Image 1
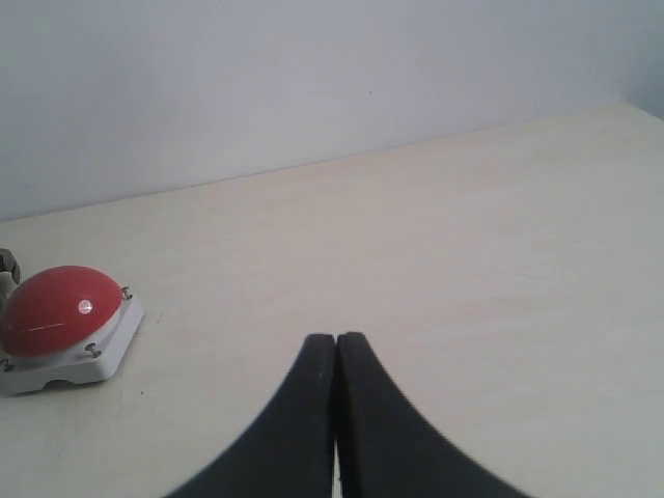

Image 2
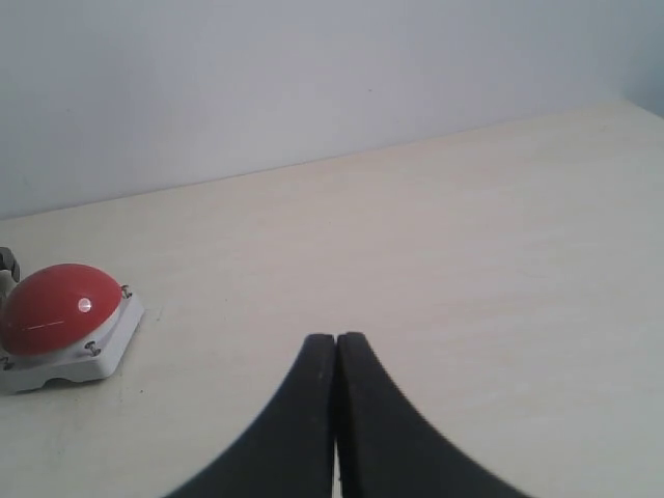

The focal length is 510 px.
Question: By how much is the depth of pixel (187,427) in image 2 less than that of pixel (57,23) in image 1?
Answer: 24.6 cm

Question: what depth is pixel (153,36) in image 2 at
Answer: 59.6 cm

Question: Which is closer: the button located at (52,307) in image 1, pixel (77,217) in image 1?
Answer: the button located at (52,307) in image 1

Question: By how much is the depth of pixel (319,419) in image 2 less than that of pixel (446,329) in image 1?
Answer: 29.8 cm

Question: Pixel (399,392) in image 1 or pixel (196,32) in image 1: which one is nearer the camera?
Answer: pixel (399,392) in image 1

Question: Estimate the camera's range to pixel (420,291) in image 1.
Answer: 42.1 cm

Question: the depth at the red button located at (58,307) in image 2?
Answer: 37.7 cm

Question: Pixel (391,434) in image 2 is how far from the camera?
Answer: 7.6 cm

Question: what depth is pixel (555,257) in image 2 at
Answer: 42.7 cm

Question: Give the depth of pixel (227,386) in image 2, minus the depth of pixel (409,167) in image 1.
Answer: -26.3 cm

